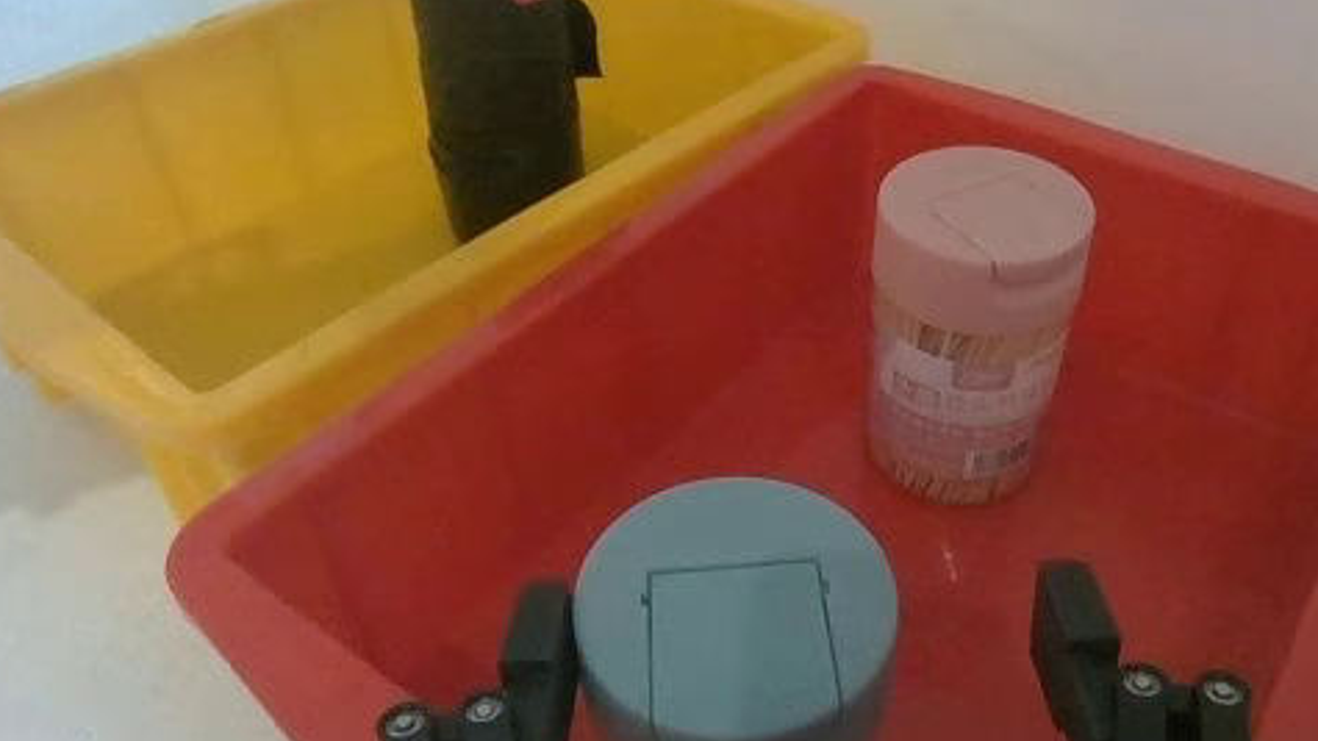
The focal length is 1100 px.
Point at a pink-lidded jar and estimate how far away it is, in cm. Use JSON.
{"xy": [980, 231], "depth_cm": 24.0}
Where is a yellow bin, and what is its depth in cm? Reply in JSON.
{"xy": [192, 226], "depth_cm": 36.4}
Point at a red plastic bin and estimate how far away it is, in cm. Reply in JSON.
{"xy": [1272, 337], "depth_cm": 29.0}
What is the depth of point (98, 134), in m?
0.330
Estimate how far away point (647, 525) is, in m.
0.174
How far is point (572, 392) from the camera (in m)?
0.258
